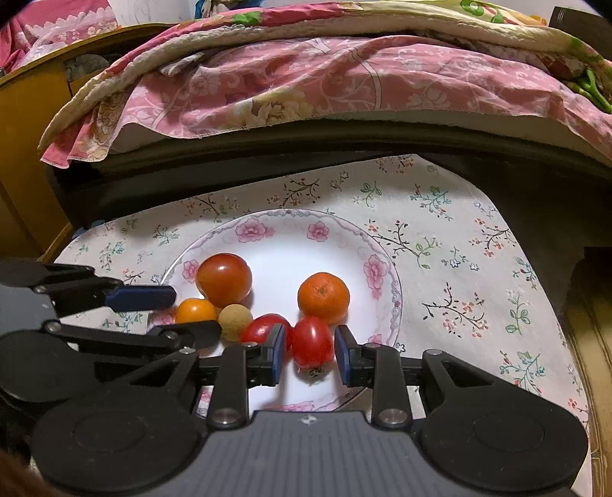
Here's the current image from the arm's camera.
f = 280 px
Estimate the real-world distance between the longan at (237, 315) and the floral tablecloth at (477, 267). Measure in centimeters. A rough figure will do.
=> approx. 20 cm
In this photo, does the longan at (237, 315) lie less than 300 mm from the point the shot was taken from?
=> yes
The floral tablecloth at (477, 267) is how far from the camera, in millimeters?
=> approx. 220 mm
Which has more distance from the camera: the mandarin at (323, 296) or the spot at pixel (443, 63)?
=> the spot at pixel (443, 63)
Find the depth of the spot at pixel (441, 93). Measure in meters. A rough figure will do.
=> approx. 0.23 m
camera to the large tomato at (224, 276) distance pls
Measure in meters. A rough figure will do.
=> approx. 0.20 m
